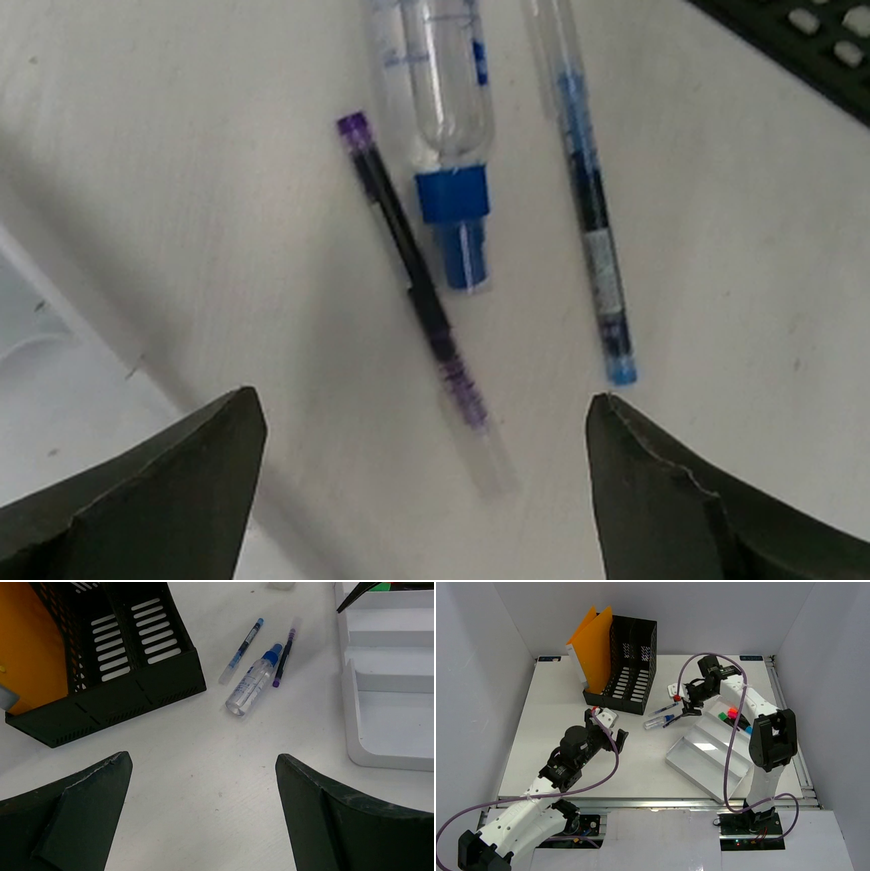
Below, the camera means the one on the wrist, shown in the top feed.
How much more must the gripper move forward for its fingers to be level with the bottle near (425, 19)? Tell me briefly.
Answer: Around 13.6 cm to go.
